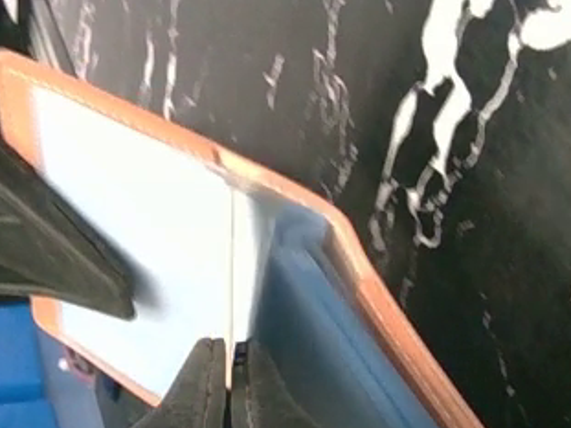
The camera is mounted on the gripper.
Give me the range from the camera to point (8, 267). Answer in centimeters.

21.4 centimeters

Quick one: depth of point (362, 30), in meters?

0.188 meters

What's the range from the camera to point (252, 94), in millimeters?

248 millimeters

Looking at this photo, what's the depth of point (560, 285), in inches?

5.2 inches

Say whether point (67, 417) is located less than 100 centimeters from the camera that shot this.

Yep

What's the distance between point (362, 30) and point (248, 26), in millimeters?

69 millimeters

